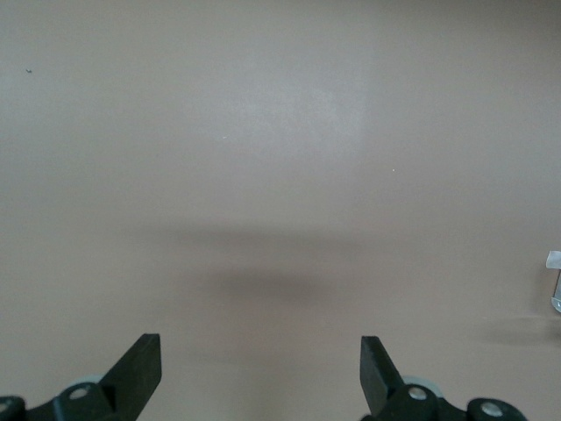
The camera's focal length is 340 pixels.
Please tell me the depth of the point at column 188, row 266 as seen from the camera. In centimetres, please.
56.8

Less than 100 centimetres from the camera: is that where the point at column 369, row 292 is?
yes

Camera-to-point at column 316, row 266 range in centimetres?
57.1

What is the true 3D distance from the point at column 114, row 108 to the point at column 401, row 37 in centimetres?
45.9

